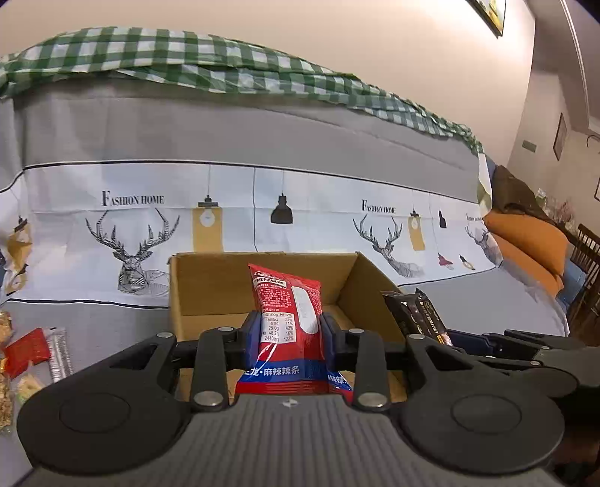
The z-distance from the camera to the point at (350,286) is 437 mm.
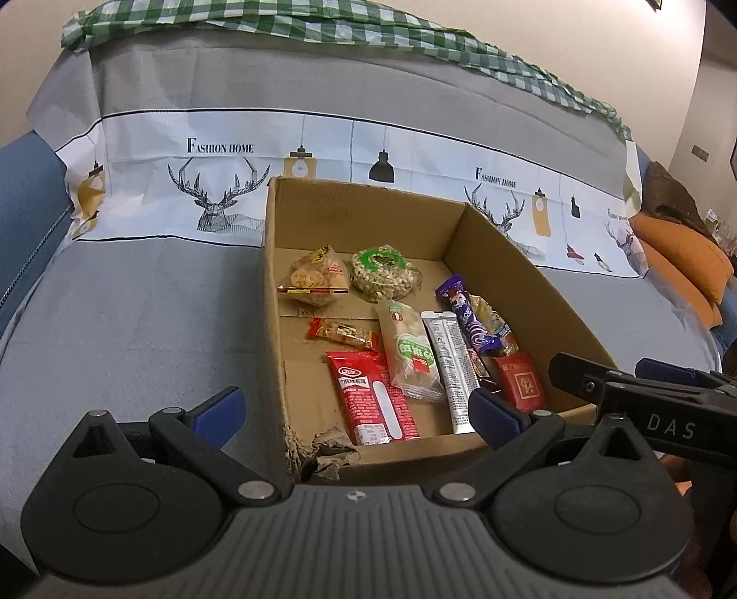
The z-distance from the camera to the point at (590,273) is 737 mm.
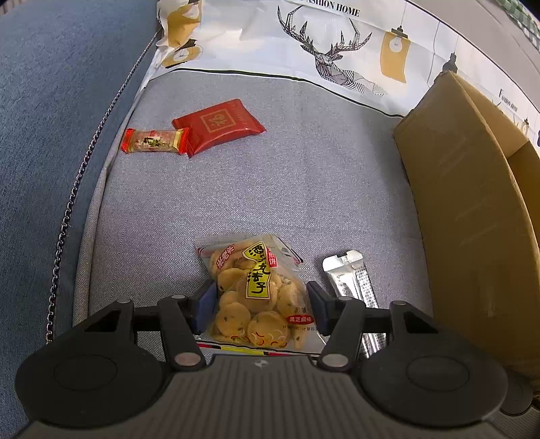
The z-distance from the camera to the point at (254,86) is 271 mm.
